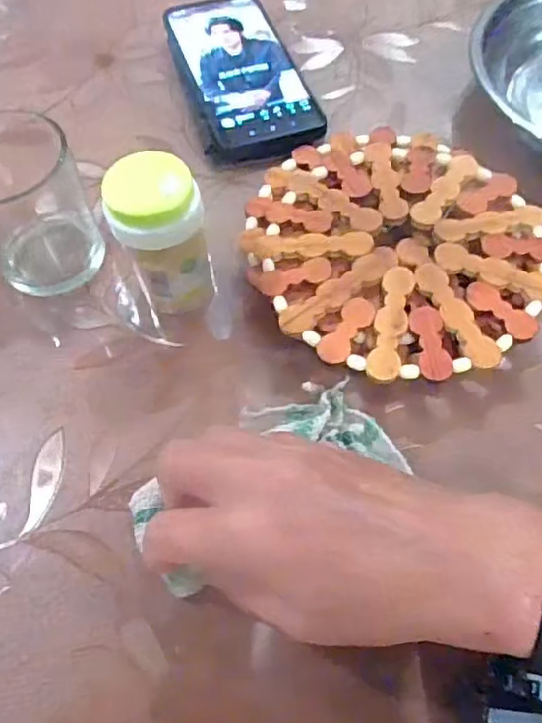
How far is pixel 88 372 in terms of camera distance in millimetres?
345

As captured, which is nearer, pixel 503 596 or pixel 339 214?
pixel 503 596

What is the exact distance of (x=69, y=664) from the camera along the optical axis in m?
0.276

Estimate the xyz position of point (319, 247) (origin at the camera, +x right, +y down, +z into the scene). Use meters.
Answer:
(0.027, -0.063, 0.345)

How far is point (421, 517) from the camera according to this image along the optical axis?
0.699 feet

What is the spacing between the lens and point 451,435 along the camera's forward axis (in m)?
0.317

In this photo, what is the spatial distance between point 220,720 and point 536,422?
0.693ft

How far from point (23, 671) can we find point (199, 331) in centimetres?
19.3

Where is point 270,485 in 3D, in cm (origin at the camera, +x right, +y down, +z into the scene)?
(0.0, 4.5, 22.1)

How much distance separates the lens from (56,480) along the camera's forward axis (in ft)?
1.028

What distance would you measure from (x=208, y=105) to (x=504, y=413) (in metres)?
0.286

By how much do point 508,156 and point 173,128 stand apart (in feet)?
0.773

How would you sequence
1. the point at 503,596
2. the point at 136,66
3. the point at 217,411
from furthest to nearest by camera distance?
the point at 136,66, the point at 217,411, the point at 503,596

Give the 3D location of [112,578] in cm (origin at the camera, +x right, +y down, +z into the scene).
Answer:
(-7.5, 10.4, 29.0)

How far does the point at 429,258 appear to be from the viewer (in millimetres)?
338

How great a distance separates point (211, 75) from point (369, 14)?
0.159m

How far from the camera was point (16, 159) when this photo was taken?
425 mm

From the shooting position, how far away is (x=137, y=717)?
0.262m

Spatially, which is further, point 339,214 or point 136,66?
point 136,66

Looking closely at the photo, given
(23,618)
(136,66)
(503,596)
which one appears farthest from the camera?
(136,66)

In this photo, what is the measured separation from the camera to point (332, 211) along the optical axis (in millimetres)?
358

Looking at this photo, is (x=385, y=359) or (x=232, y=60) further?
(x=232, y=60)

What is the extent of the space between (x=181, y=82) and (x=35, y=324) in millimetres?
223
